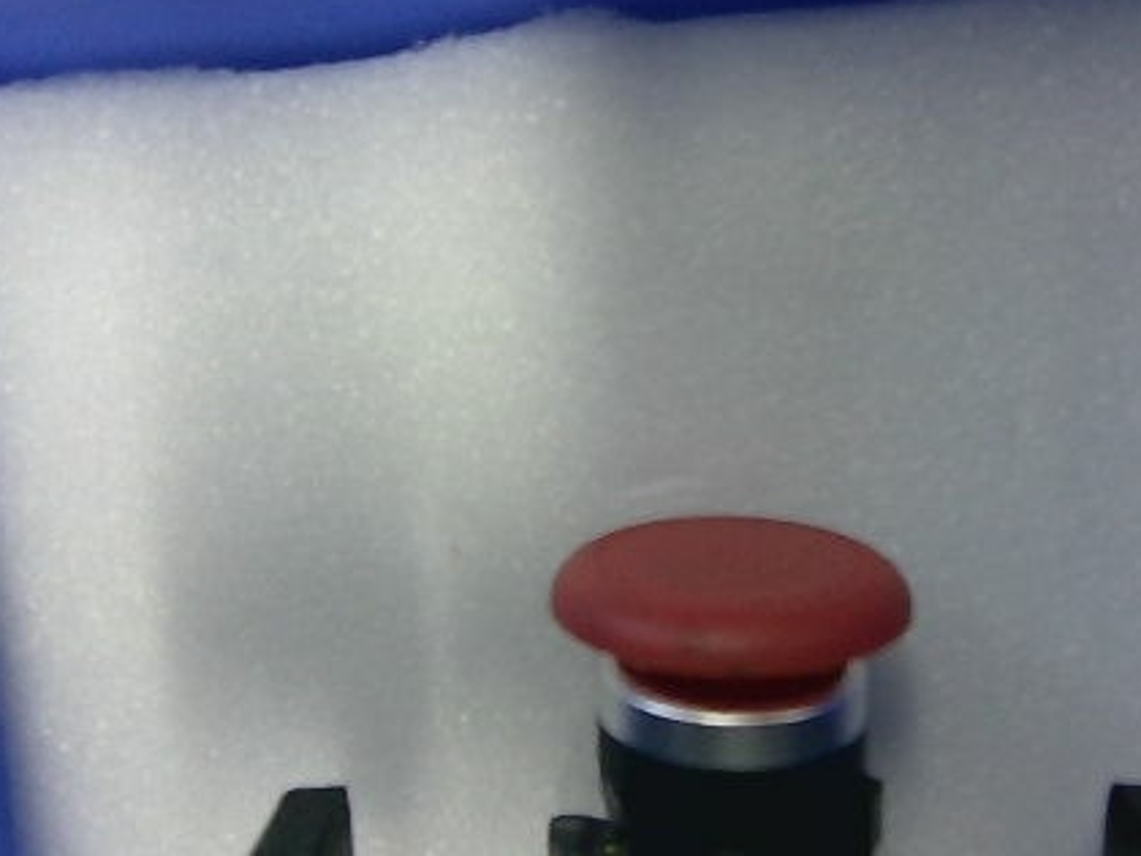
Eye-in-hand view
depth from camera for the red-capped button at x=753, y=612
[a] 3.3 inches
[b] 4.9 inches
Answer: [b]
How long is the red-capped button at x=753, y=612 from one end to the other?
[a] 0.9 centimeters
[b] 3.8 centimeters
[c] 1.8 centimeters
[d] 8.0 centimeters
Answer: [b]
